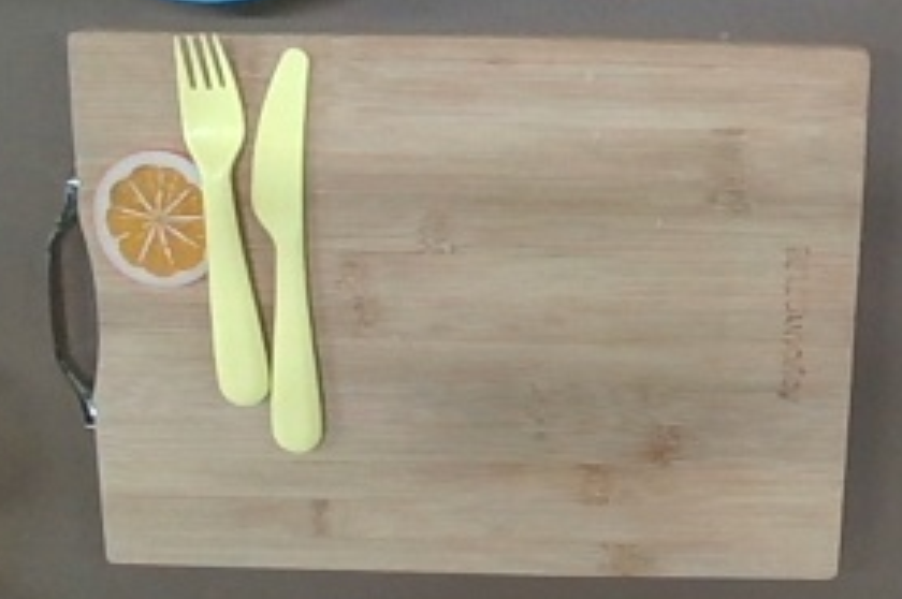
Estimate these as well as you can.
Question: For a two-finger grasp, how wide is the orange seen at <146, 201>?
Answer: 0.045 meters

